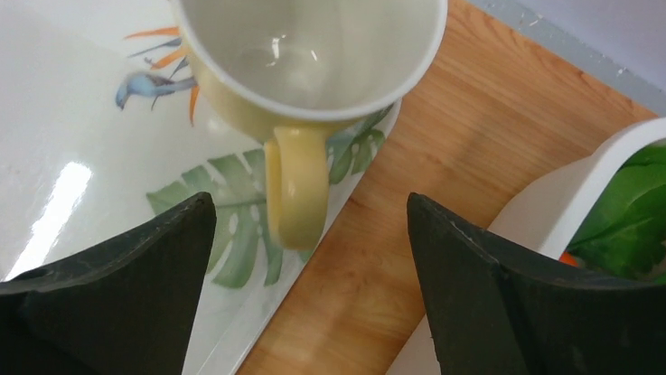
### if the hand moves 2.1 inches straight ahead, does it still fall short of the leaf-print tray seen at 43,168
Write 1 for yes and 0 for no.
0

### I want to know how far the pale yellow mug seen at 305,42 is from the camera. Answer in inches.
7.7 inches.

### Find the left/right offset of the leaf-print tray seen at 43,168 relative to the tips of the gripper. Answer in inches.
Left: 4.8 inches.

